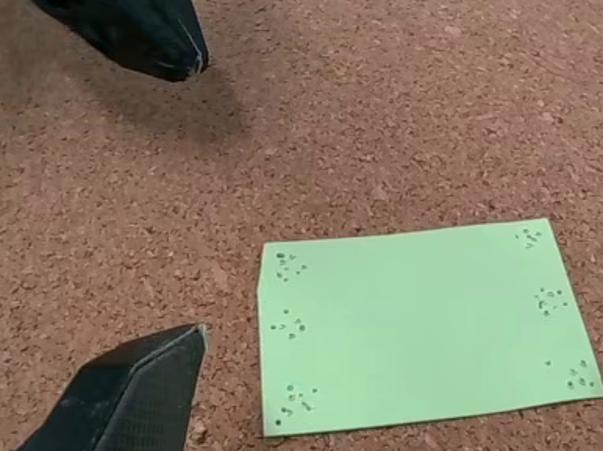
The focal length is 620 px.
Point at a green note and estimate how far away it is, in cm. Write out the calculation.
Pixel: (453, 322)
Opposite edges: (262, 340), (578, 312)
Size in pixels = √((578 - 262)² + (340 - 312)²) = 317 px
Real size ≈ 7.4 cm
Depth = focal length × real size / size in pixels = 620 × 7.4 / 317 = 14.5 cm
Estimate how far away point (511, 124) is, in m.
0.185
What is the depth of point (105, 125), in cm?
18.5
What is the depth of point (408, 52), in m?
0.207
